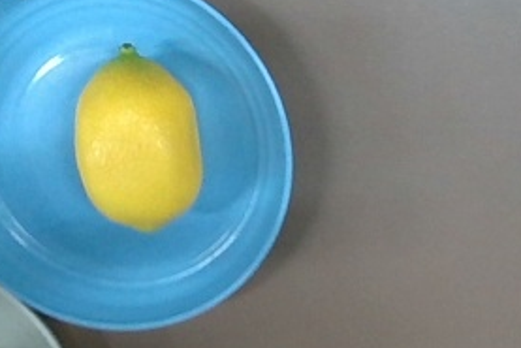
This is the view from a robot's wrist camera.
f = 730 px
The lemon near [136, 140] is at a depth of 13.5 in.
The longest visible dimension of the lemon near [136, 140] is 3.4 in.
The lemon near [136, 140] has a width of 2.3 in.
